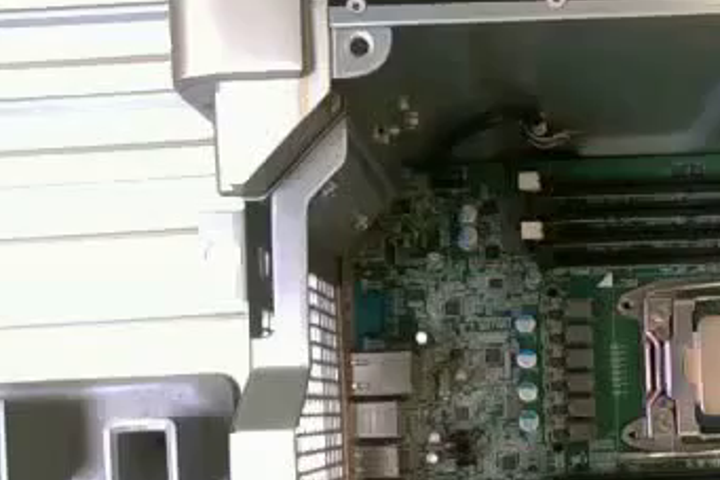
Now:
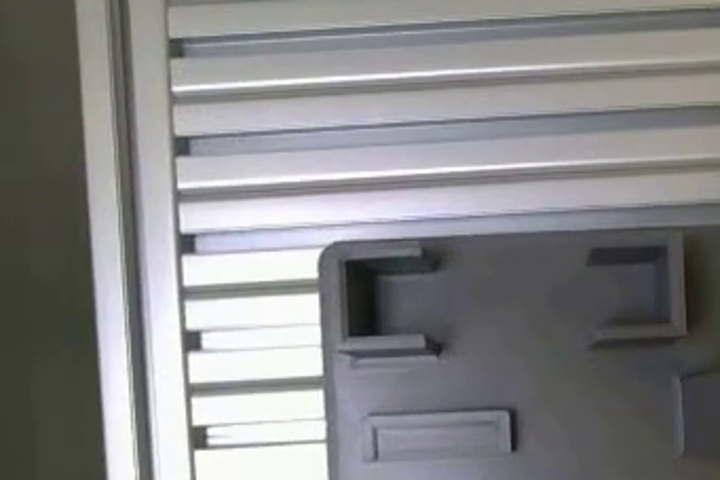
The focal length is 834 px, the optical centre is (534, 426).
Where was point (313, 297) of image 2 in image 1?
out of view
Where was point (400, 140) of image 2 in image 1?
out of view
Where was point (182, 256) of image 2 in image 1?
out of view
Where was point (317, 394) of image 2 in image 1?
out of view
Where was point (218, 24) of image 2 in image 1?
out of view
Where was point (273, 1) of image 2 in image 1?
out of view
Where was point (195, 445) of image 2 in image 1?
out of view
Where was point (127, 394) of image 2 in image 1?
out of view
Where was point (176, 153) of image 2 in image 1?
out of view
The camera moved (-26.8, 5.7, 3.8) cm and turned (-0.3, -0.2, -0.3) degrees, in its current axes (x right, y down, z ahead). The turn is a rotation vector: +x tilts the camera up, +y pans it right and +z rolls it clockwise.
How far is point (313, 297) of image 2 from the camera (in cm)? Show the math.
Same point in image 1: out of view, so can't triangulate
Depth: about 34.3 cm
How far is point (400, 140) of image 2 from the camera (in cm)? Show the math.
Same point in image 1: out of view, so can't triangulate
Depth: about 34.3 cm
